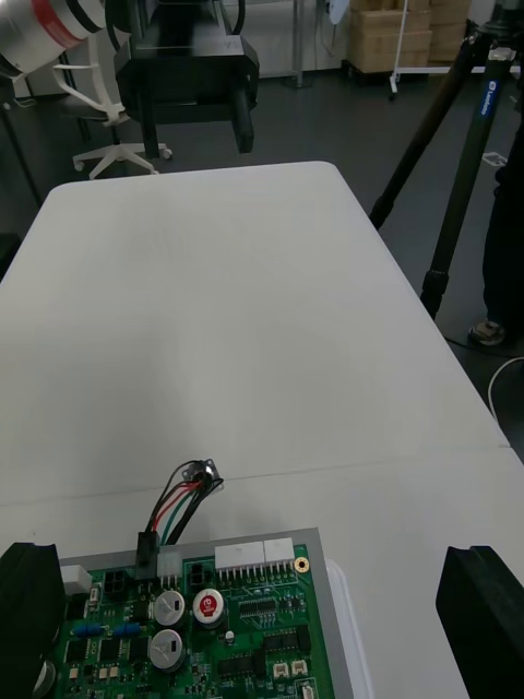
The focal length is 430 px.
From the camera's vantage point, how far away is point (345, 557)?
40.3 cm

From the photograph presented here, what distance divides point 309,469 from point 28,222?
8.735ft

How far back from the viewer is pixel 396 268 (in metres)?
0.766

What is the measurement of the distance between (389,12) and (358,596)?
4.746 meters

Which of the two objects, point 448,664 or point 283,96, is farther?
point 283,96

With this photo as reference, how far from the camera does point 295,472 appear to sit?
47.2 centimetres

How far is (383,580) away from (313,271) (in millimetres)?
517

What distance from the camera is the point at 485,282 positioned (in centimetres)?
158.6

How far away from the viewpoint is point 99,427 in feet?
1.733

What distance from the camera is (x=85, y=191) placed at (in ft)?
3.517

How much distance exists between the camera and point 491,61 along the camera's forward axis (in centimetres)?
81.1

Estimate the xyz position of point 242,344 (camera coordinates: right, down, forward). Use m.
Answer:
(-0.019, -0.009, 0.631)

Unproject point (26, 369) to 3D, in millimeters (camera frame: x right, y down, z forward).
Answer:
(-327, 27, 608)

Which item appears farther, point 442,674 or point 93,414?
point 93,414

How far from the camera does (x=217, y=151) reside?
10.737 feet

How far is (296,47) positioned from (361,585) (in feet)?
15.859

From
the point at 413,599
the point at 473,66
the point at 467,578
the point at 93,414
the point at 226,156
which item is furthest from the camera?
the point at 226,156

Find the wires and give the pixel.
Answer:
(180, 498)
